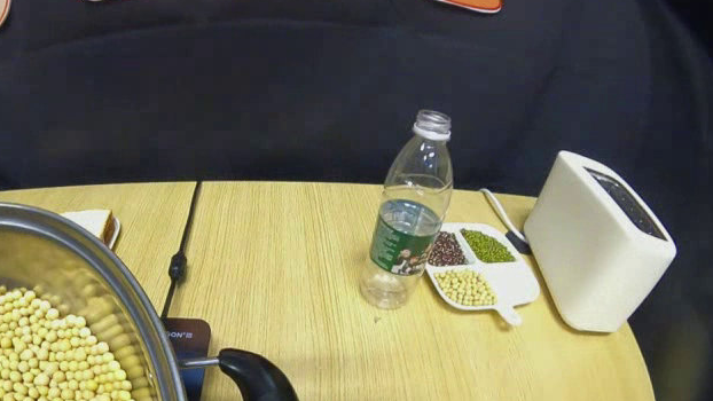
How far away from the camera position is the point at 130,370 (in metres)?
0.125

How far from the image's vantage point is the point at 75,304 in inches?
5.43

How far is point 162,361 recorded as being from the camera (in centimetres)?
9.8

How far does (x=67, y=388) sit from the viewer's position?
0.109m

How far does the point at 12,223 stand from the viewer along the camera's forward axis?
118mm

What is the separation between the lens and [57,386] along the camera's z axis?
0.353 ft

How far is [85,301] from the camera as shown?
0.136m

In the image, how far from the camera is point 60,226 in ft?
0.409

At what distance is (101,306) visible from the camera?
13.2 centimetres
